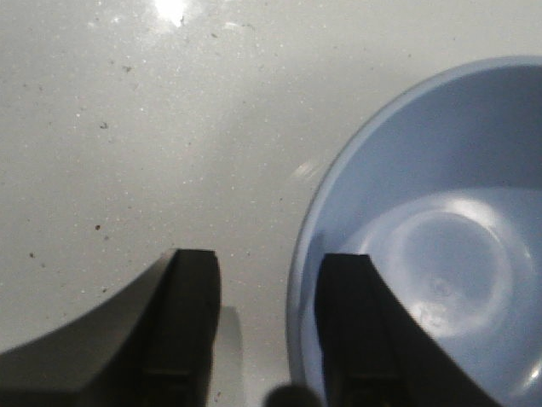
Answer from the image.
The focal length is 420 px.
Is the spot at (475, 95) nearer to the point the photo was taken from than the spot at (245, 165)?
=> yes
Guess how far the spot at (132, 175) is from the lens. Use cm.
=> 15.6
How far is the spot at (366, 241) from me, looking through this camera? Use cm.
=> 15.9
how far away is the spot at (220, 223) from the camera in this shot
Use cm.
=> 15.8
